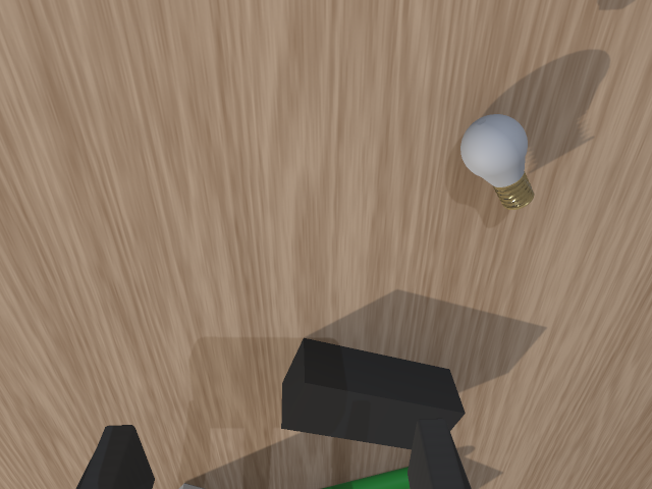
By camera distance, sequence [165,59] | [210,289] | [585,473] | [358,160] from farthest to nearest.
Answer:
[585,473], [210,289], [358,160], [165,59]

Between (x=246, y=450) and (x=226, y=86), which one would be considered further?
(x=246, y=450)

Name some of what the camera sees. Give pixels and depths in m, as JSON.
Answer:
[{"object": "marker", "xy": [378, 481], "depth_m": 0.289}, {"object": "block", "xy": [365, 394], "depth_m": 0.208}, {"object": "bulb", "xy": [499, 158], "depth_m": 0.151}]

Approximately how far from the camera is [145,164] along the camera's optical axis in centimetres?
16.8

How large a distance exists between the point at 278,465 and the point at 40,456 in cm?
13.7

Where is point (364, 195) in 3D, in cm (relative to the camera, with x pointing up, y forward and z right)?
(1.9, 18.1, 1.5)

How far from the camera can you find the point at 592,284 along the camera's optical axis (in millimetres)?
215

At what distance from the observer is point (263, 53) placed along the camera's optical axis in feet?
0.49

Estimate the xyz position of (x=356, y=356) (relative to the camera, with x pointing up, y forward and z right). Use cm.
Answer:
(-5.5, 22.6, 1.5)

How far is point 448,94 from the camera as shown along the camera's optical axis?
6.30 inches

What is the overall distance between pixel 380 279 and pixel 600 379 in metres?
0.15

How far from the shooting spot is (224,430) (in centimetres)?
26.1

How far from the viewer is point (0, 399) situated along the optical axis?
23.5 centimetres

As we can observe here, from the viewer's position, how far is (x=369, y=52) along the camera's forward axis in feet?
0.49

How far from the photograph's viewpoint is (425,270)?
0.669 ft

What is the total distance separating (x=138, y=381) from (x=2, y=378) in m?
0.06

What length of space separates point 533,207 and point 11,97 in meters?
0.19

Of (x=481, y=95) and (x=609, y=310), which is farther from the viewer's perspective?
(x=609, y=310)
